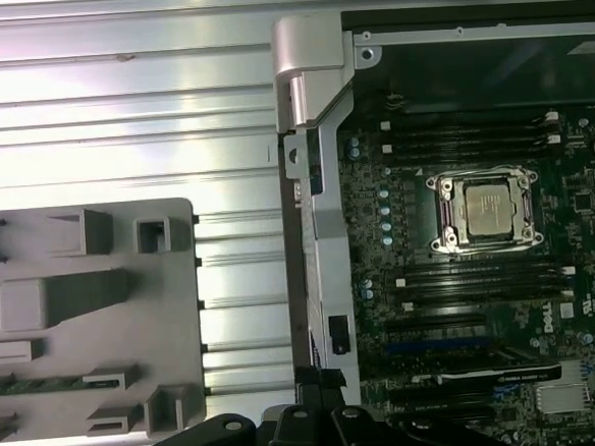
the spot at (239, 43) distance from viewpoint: 38 centimetres
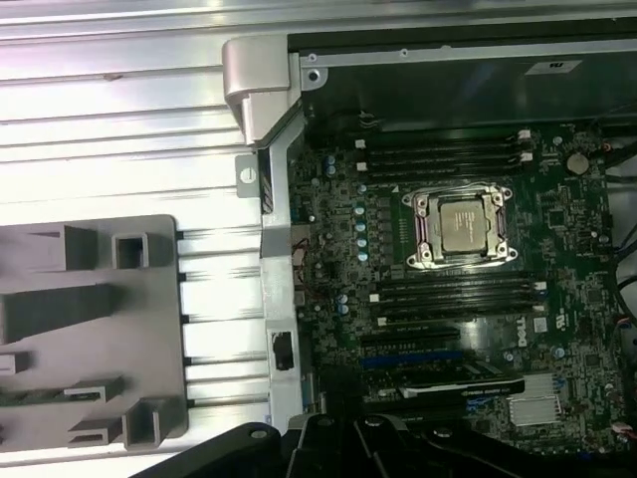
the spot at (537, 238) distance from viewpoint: 36 centimetres
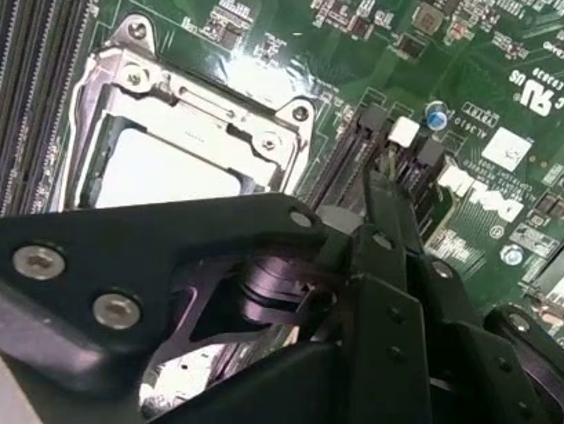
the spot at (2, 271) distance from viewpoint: 7 centimetres
